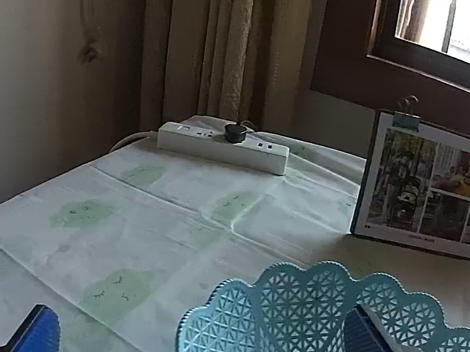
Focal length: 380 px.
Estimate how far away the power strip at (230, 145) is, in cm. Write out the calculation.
Physical span ≈ 18.6 cm
Endpoints: (159, 130), (287, 158)
Apparent span = √((287 − 159)² + (158 − 130)²) = 131 px
Distance from the camera = focal length × physical span ÷ apparent span = 380 × 18.6 ÷ 131 = 54.0 cm
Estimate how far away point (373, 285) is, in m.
0.25
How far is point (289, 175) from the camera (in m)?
0.53
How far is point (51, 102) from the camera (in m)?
0.71
